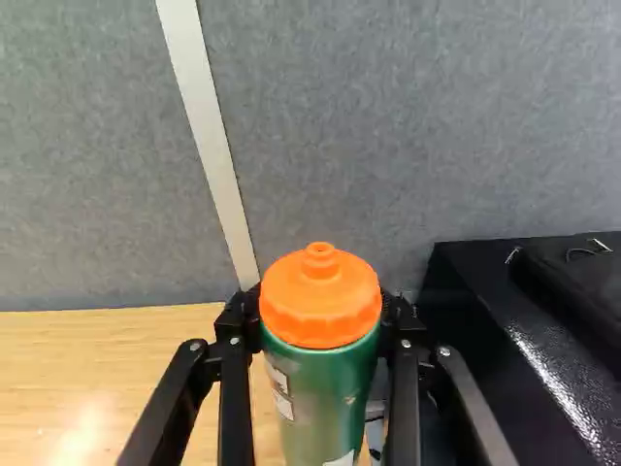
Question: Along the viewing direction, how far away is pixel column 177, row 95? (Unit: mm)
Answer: It's 278 mm away.

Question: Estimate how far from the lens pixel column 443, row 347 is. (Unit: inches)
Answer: The camera is 4.8 in from pixel column 443, row 347.

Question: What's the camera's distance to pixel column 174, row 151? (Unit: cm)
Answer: 31.3 cm from the camera.

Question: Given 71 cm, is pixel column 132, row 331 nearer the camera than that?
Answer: Yes.

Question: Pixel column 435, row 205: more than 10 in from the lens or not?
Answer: Yes.

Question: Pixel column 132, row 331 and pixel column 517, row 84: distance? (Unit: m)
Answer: Estimated: 0.684 m.

